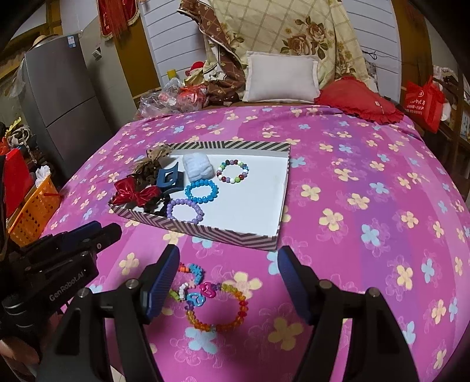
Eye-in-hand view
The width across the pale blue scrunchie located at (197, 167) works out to 0.056 m.
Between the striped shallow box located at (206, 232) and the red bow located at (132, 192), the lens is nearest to the striped shallow box.
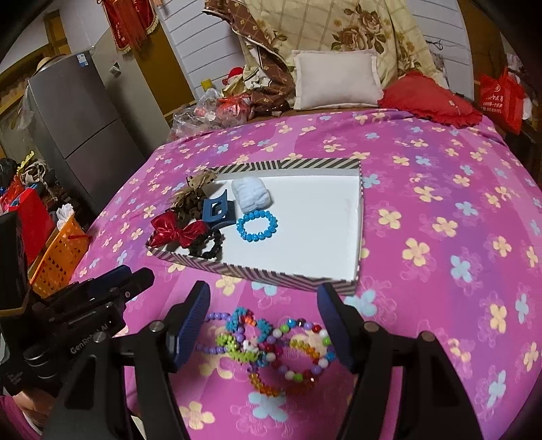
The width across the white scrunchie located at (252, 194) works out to 0.054 m.
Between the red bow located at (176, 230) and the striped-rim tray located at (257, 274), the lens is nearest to the striped-rim tray.
